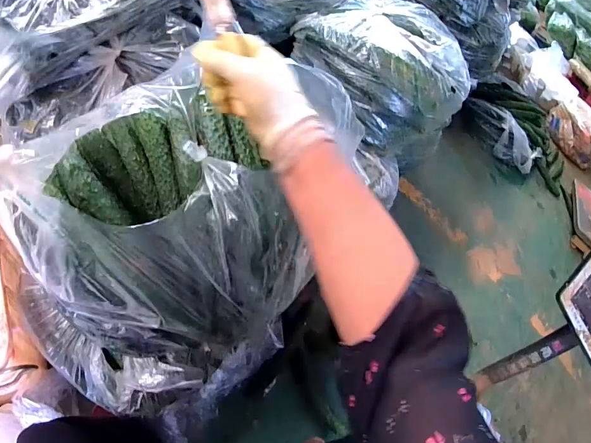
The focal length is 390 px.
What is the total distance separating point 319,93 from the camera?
0.477m

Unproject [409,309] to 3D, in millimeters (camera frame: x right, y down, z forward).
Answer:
(91, 64, 285)

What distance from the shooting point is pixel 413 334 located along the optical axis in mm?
278

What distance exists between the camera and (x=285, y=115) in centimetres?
32.2

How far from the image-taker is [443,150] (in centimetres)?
154.8

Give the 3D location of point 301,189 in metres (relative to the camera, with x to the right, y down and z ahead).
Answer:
(0.006, -0.027, 0.336)

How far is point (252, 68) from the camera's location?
320 mm

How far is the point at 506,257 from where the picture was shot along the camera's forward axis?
1298 mm

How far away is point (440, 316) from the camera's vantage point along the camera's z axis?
290 mm

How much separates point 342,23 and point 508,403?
3.745 ft

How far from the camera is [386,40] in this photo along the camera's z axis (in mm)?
766

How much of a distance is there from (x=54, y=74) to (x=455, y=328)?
0.757 meters

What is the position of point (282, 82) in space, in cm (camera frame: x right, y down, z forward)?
(-0.6, -11.9, 32.4)

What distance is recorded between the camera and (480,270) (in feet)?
3.999
